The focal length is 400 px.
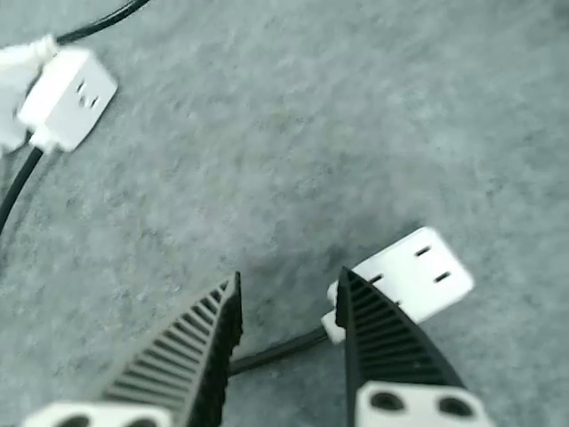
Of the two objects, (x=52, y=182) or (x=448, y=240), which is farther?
(x=52, y=182)

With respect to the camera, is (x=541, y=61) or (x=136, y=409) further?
(x=541, y=61)

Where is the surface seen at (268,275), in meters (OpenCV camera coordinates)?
(-0.007, 0.029, 0.188)

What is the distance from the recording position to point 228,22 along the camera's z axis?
0.264 m

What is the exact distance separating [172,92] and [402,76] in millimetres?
136

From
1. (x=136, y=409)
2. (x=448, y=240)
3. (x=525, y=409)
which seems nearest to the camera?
(x=136, y=409)

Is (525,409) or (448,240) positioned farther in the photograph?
(448,240)

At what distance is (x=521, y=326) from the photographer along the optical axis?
16.7 centimetres

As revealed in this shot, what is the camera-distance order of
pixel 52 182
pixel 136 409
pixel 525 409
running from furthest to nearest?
pixel 52 182, pixel 525 409, pixel 136 409

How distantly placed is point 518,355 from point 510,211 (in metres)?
0.065

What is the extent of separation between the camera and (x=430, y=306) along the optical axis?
15.4cm

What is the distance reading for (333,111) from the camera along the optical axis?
225 millimetres

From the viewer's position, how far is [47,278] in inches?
7.83

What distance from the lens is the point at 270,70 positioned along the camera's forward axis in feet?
0.797

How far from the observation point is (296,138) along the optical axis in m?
0.220

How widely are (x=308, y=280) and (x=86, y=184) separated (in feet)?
0.438

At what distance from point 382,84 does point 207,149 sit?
0.349ft

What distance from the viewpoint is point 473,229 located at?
0.188 m

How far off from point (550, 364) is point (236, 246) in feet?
0.465

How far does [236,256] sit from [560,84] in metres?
0.199

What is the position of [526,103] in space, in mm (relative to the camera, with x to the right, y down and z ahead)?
(131, -59, 216)

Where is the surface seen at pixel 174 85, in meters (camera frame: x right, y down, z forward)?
(-0.066, -0.078, 0.245)

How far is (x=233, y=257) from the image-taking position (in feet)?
0.635
